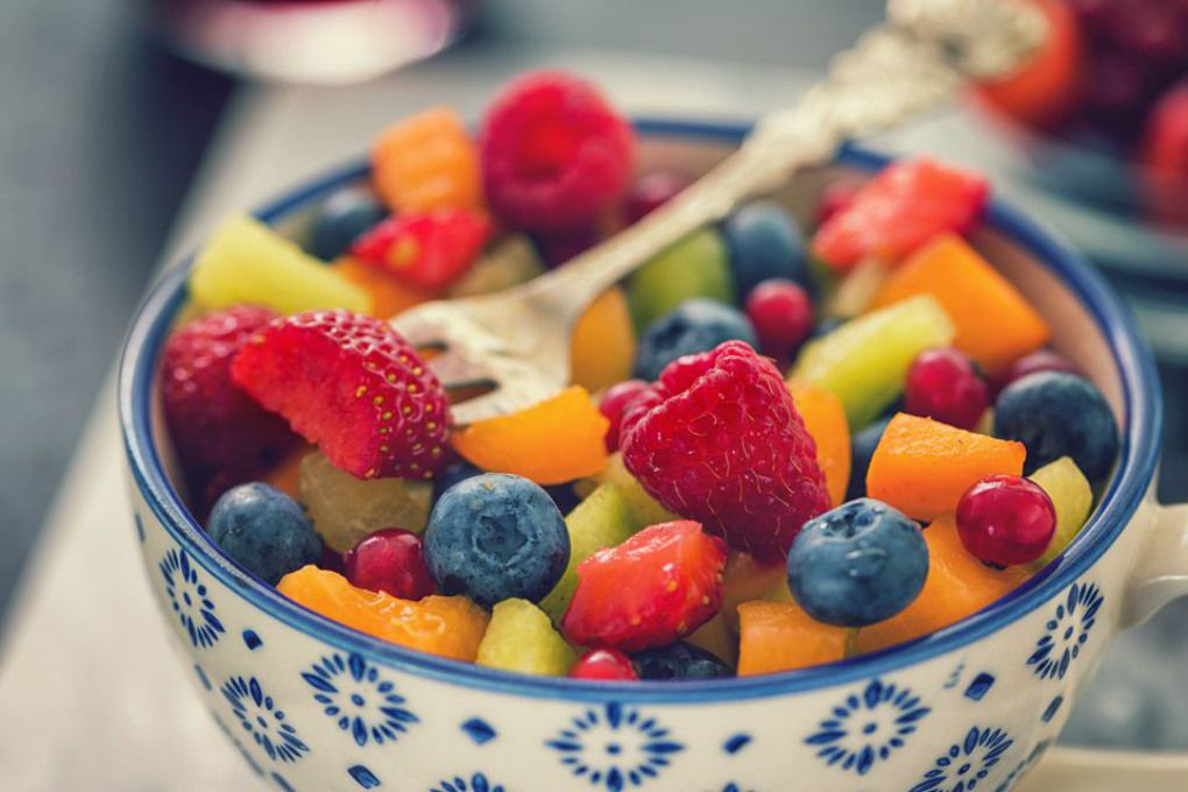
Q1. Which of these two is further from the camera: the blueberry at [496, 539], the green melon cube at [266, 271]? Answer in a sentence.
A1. Out of the blueberry at [496, 539] and the green melon cube at [266, 271], the one further from the camera is the green melon cube.

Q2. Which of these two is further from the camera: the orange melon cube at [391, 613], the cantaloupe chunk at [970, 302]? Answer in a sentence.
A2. Out of the orange melon cube at [391, 613] and the cantaloupe chunk at [970, 302], the one further from the camera is the cantaloupe chunk.

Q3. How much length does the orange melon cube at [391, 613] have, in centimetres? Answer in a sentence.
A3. The estimate for the length of the orange melon cube at [391, 613] is 2.1cm.

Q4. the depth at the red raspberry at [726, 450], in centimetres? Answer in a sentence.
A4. Looking through the camera, the red raspberry at [726, 450] is about 23.1cm away.

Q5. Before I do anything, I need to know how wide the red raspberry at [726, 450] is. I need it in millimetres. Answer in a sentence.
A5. Measured across, the red raspberry at [726, 450] comes to 22mm.

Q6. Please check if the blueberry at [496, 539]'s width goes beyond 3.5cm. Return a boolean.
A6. False

